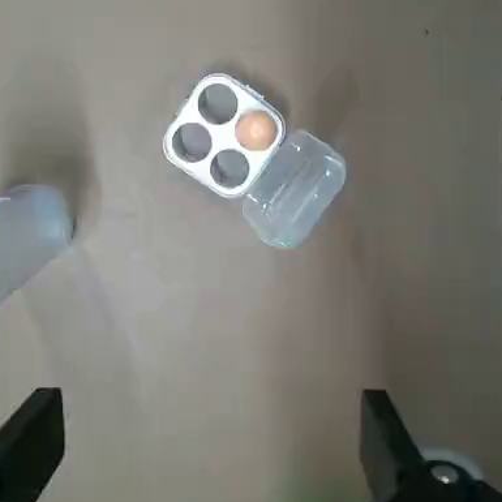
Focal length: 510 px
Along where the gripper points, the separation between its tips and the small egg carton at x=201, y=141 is 39.0 cm.
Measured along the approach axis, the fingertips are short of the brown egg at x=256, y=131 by 35.1 cm.
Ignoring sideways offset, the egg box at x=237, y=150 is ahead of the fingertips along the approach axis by 36.8 cm.
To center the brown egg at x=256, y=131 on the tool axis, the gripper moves 1.6 cm right and 10.6 cm up.
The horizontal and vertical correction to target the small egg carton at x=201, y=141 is 4.1 cm left and 9.8 cm up.
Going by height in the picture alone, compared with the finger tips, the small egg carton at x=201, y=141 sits higher.
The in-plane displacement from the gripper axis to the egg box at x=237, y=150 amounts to 0.2 cm left and 8.8 cm up.
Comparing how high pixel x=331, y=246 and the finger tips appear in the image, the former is higher.
